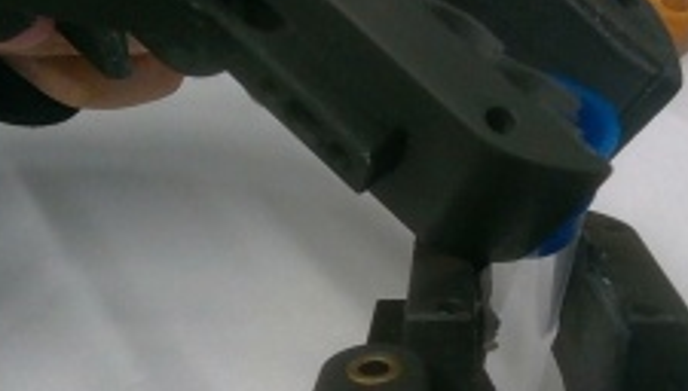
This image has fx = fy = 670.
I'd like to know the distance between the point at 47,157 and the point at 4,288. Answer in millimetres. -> It's about 71 millimetres.
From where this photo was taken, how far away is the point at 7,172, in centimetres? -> Maybe 32.3 centimetres.
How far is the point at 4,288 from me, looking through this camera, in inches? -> Its depth is about 11.0 inches.
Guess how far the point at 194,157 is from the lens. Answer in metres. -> I'd say 0.311 metres.
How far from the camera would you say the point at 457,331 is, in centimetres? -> 7.2 centimetres.
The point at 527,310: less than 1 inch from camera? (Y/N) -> N
